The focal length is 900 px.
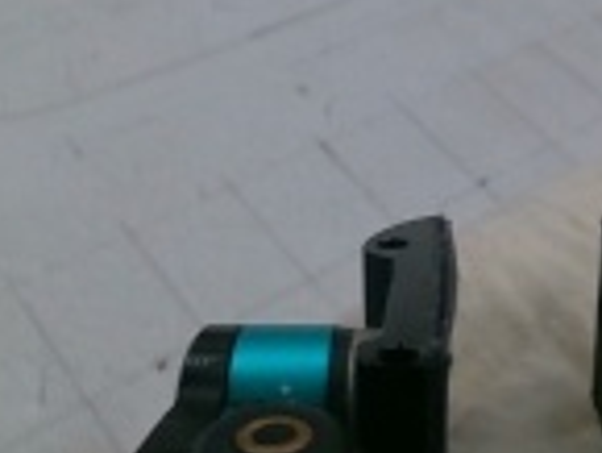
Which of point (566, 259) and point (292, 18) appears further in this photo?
point (292, 18)

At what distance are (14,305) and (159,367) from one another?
0.98 inches

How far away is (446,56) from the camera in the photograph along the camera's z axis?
0.625 feet

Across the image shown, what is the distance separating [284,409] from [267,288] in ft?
0.251

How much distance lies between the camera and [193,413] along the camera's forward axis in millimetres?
84

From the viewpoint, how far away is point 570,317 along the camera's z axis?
0.141 m

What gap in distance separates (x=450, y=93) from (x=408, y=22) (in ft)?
0.075

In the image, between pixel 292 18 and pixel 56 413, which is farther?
pixel 292 18

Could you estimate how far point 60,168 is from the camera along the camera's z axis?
0.164 m

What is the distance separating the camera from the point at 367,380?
0.077 m

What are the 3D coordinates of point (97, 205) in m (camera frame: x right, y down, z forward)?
(-0.034, -0.003, 0.160)

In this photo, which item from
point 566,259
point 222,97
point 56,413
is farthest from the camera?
point 222,97

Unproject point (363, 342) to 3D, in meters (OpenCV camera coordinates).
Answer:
(0.006, 0.010, 0.081)

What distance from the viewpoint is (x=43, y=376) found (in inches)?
5.46

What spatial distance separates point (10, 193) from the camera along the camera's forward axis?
6.31 inches

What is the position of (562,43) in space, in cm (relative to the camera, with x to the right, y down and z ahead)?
(5.8, -4.1, 19.6)

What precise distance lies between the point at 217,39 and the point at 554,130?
0.232ft

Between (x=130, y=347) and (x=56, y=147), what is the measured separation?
44mm

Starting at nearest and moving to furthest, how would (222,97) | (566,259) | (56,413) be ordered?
(56,413)
(566,259)
(222,97)

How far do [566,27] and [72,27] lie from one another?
0.346 feet

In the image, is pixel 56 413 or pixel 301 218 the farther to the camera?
pixel 301 218

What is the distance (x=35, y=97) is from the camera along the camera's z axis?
175 mm

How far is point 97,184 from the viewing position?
0.162 m
